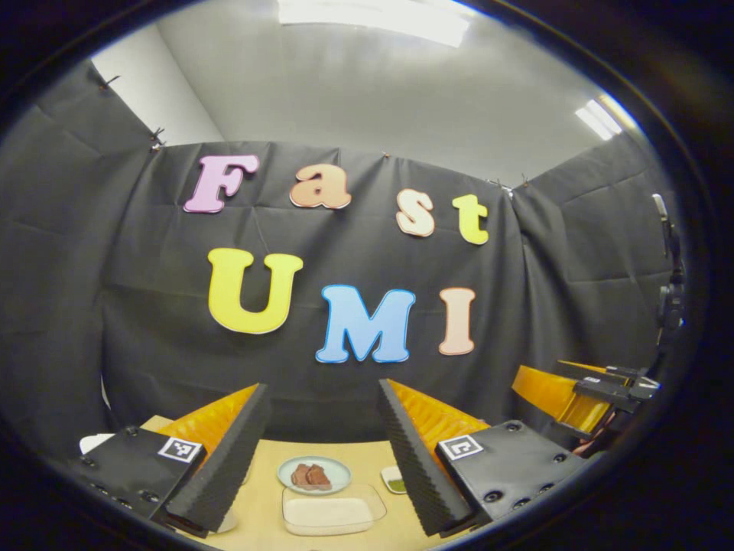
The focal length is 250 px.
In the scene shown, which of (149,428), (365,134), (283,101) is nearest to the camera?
(149,428)

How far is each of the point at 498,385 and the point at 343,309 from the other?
70.0 cm

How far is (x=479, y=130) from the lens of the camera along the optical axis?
196.9 centimetres

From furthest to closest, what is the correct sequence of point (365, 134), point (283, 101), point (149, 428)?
1. point (365, 134)
2. point (283, 101)
3. point (149, 428)

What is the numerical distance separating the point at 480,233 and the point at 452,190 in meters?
0.276

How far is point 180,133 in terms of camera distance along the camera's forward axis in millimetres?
1379

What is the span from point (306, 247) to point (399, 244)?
370 millimetres

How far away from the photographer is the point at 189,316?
2.334 feet

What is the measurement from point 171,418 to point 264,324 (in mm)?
669

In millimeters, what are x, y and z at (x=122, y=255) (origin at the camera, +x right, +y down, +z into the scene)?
(-1005, -105, 631)

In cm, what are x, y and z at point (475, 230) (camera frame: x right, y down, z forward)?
(53.4, -24.0, 108.1)

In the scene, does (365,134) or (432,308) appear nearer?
(432,308)

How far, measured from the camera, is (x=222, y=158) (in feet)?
2.835

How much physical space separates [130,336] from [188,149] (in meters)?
1.053

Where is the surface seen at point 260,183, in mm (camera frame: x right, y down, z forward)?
(-435, -453, 896)

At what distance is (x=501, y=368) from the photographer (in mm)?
805

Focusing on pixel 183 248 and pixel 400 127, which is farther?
pixel 400 127

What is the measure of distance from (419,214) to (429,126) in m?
1.883

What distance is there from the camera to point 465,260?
3.388 feet

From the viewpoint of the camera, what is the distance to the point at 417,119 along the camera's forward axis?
2.028 m

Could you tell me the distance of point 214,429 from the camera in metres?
0.072

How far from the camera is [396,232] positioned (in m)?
0.981

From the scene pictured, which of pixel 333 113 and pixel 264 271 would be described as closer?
pixel 264 271
